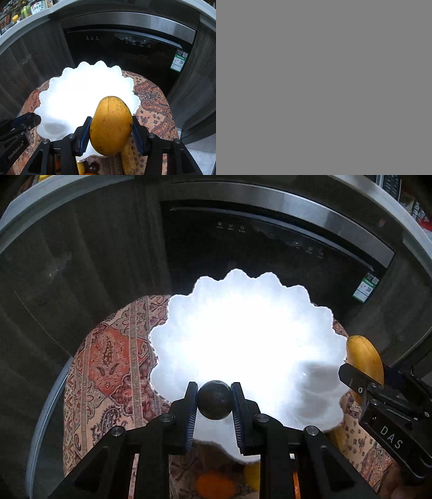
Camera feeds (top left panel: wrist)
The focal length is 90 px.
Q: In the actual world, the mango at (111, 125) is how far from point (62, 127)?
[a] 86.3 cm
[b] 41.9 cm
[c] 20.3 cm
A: c
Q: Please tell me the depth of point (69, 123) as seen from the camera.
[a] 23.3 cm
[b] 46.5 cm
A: a
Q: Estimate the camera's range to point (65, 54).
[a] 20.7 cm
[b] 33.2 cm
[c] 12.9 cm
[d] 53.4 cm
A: d
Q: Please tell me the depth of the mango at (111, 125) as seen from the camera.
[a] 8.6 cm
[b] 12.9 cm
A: a
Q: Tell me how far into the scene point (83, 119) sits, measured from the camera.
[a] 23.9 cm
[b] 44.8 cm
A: a
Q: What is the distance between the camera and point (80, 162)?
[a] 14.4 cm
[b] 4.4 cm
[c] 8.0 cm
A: a
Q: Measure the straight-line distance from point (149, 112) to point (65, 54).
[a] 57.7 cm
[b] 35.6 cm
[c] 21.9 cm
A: a
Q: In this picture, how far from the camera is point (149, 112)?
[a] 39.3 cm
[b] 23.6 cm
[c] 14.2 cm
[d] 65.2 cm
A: b
